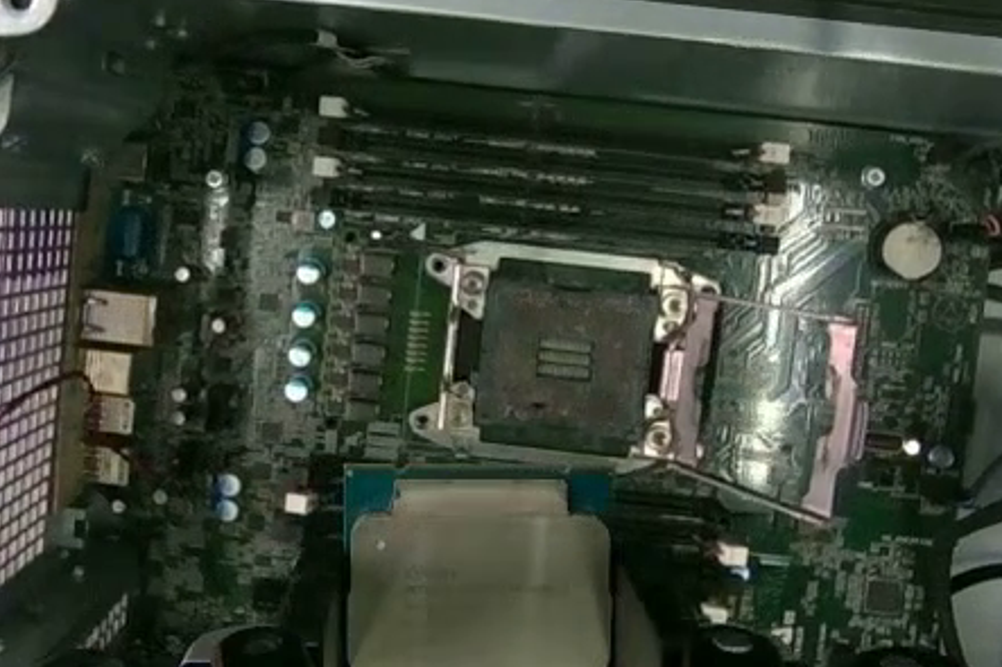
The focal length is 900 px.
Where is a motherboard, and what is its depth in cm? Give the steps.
Location: (715, 310)
Opposite edges: (89, 352), (973, 371)
Size in pixels = sqrt((973 - 89)**2 + (371 - 352)**2) = 884 px
Real size ~ 30.4 cm
Depth = focal length * real size / size in pixels = 900 * 30.4 / 884 = 31.0 cm
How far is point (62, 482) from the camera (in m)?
0.293
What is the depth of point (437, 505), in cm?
14.9
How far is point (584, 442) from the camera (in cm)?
31.7
